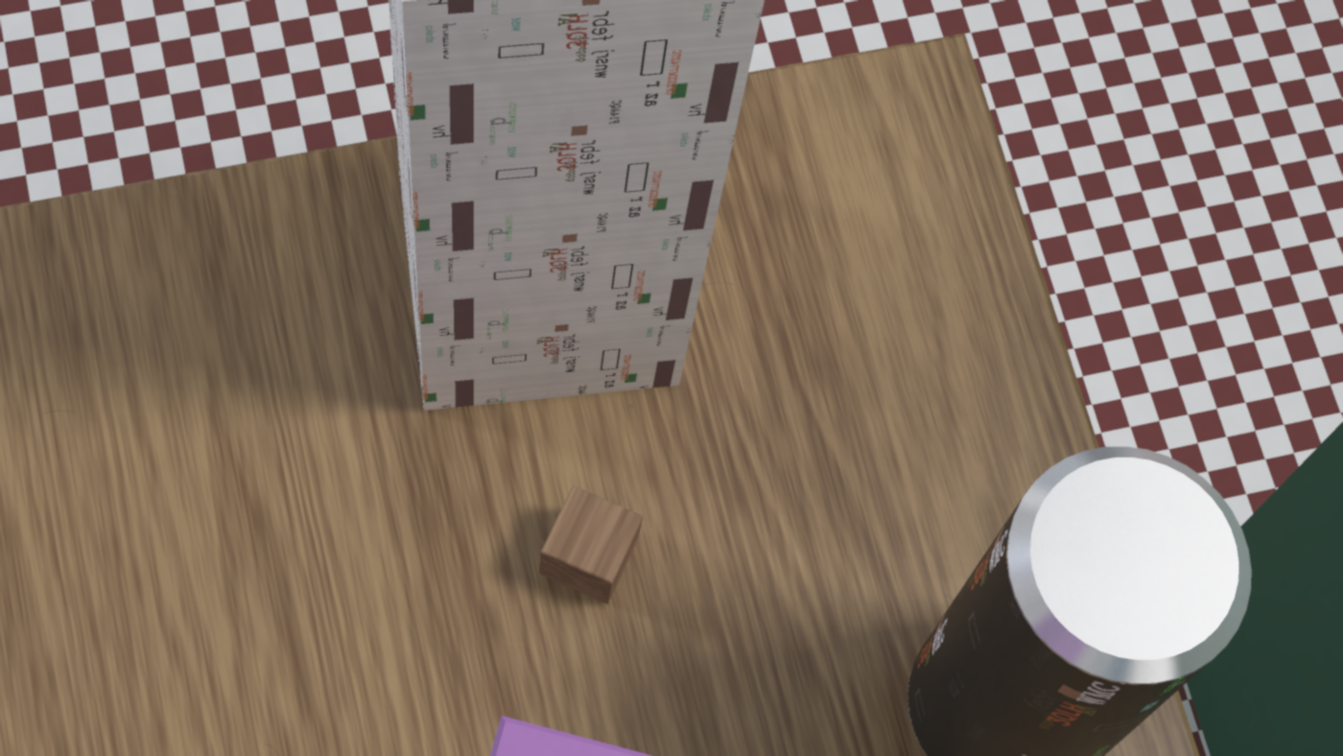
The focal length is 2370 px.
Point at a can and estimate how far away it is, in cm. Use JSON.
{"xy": [1083, 611], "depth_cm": 49.9}
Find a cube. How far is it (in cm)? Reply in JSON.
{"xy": [590, 544], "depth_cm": 61.6}
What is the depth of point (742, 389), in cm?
65.7
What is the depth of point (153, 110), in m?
1.667
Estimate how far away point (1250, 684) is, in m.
1.462
